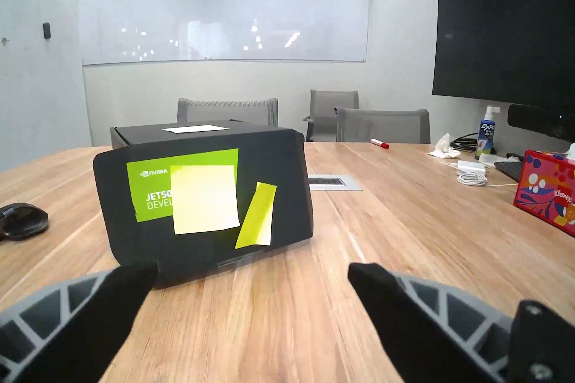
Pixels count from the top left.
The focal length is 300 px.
The breadth of the yellow sticky note at column 202, row 189 is about 75 millimeters.
For the black mouse versus the green label, closer to the camera is the green label.
The range from the camera to the black box is 381 millimeters.
